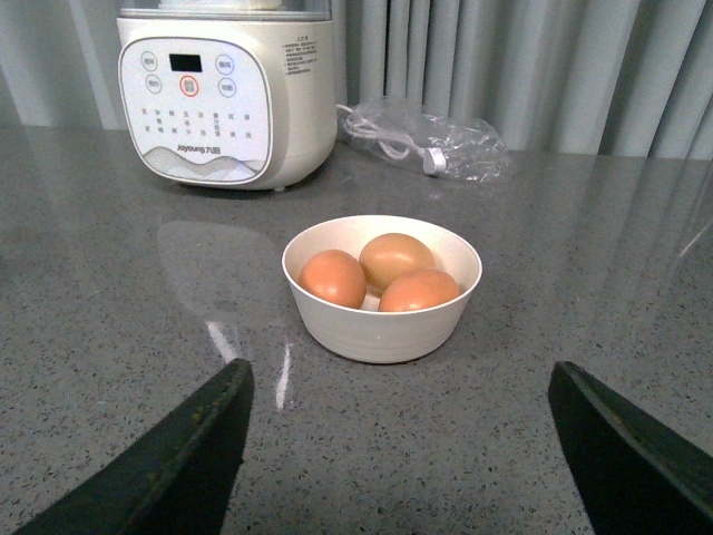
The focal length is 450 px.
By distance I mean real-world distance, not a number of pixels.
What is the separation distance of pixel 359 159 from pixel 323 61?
0.537 feet

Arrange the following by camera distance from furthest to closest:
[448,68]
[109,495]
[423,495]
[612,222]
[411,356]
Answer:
[448,68], [612,222], [411,356], [423,495], [109,495]

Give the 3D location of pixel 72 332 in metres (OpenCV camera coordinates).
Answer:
(-0.176, 0.037, 0.272)

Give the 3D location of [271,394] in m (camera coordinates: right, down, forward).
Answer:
(-0.045, 0.063, 0.231)

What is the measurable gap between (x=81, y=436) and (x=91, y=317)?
103 mm

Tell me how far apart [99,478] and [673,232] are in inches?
19.36

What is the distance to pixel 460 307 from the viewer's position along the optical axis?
23.9cm

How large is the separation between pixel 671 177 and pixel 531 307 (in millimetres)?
399

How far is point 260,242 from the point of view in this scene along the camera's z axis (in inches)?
14.94

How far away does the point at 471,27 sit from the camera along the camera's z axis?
1.886 feet

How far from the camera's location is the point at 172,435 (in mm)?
74

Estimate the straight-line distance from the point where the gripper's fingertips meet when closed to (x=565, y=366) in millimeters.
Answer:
37

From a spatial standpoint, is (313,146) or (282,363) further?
(313,146)

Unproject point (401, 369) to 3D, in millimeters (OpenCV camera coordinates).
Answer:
(25, 54, 249)

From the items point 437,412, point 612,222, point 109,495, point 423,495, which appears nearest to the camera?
point 109,495

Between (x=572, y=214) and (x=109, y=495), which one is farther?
(x=572, y=214)

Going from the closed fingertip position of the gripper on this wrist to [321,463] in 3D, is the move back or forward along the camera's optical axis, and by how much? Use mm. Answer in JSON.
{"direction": "forward", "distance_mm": 96}

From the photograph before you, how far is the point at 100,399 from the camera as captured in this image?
0.226m

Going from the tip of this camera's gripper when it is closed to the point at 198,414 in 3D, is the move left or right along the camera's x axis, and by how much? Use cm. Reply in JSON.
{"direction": "left", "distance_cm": 3.6}

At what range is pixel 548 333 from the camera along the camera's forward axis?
0.913 feet

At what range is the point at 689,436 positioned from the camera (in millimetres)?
212

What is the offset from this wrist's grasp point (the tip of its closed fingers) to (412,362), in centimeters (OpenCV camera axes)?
(2.4, 2.9, 15.3)

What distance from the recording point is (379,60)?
608 mm

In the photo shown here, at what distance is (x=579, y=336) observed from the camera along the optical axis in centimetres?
27.7

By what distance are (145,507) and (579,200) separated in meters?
0.517

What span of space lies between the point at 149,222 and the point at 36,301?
133 millimetres

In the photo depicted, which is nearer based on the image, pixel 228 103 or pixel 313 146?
pixel 228 103
